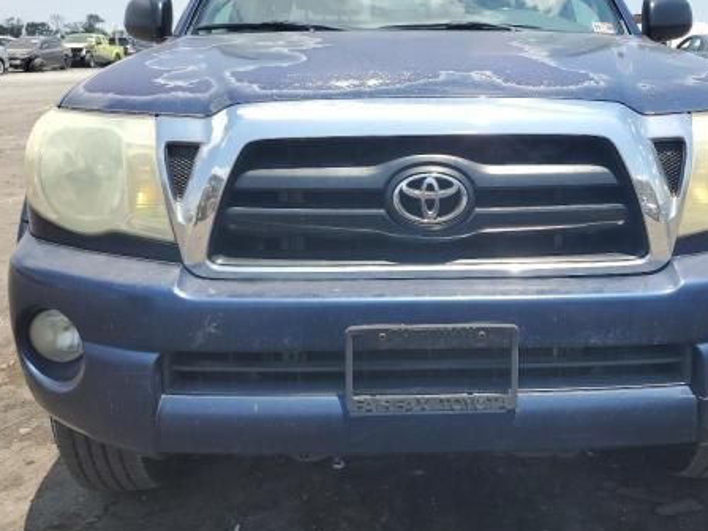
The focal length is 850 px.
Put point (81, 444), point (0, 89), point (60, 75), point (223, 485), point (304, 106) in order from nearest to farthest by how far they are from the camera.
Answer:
point (304, 106), point (81, 444), point (223, 485), point (0, 89), point (60, 75)

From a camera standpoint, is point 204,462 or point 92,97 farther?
point 204,462

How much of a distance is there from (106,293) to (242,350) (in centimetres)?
33

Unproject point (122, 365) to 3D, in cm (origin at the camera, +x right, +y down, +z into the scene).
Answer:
(-50, 22, 192)

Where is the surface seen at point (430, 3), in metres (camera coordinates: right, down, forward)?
(0.28, -0.97, 3.11)

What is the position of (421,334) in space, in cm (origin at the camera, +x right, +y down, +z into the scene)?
(14, 15, 182)

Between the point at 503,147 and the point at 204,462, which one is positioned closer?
the point at 503,147

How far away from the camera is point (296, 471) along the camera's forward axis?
9.29ft

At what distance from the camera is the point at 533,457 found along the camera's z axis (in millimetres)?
2882

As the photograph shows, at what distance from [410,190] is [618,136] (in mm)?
485

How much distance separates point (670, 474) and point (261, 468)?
1.32 m

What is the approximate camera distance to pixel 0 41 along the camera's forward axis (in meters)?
33.3

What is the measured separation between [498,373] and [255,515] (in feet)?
3.50

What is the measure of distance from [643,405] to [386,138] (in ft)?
2.69

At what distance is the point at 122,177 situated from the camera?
1978mm

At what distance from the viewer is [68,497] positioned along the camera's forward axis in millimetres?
2757

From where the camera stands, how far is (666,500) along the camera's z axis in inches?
103

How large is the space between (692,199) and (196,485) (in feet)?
5.75

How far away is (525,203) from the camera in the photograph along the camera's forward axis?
1.93 meters

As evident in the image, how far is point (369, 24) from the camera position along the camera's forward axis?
3.01m

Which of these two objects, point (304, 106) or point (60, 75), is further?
point (60, 75)

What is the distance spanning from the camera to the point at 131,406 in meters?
1.94

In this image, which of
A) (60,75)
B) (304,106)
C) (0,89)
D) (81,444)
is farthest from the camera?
(60,75)
